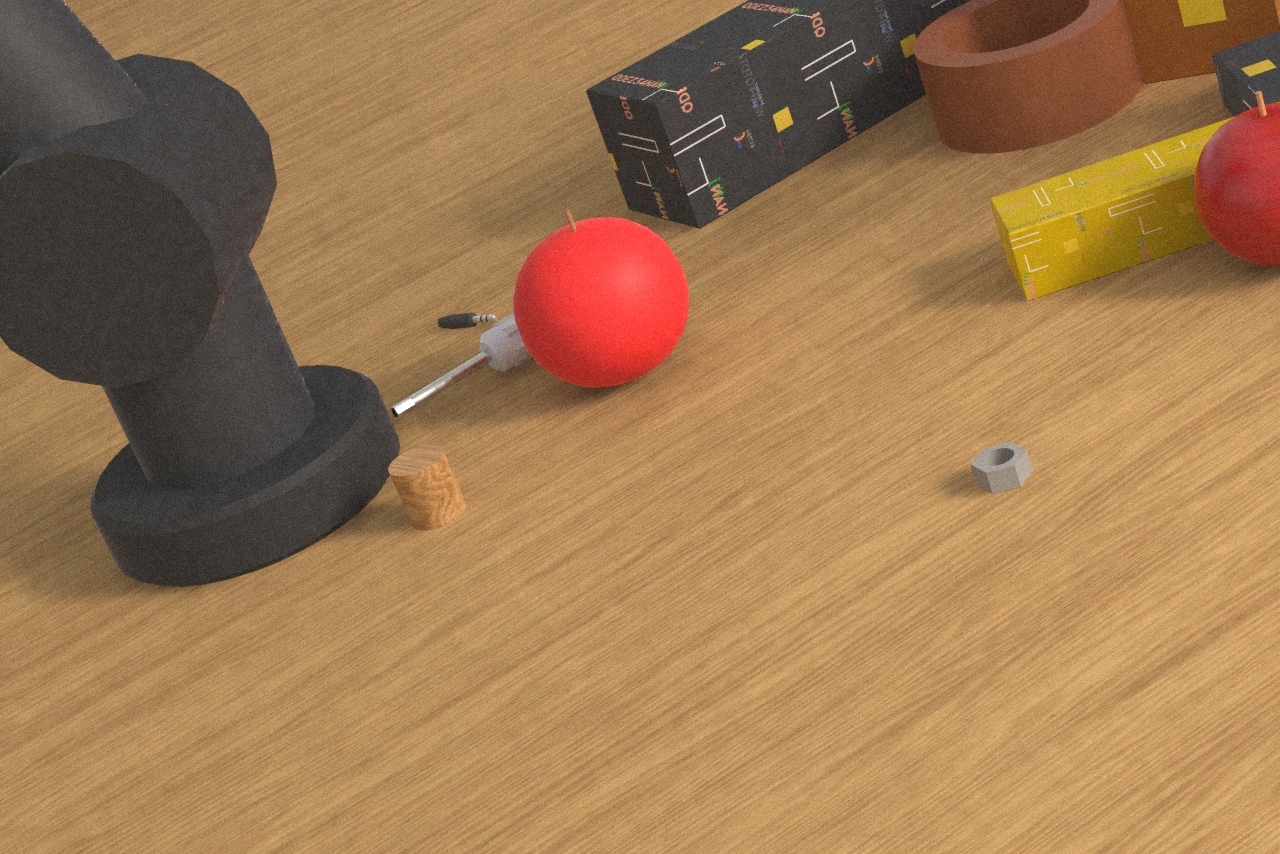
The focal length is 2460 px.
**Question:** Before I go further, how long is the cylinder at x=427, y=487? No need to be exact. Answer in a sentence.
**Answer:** Measured along its longest side, the cylinder at x=427, y=487 is about 0.04m.

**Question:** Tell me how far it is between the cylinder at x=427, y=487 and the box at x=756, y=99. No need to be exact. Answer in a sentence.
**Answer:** The distance separating the cylinder at x=427, y=487 and the box at x=756, y=99 is roughly 0.32m.

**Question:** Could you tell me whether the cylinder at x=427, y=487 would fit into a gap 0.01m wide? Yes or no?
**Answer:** No.

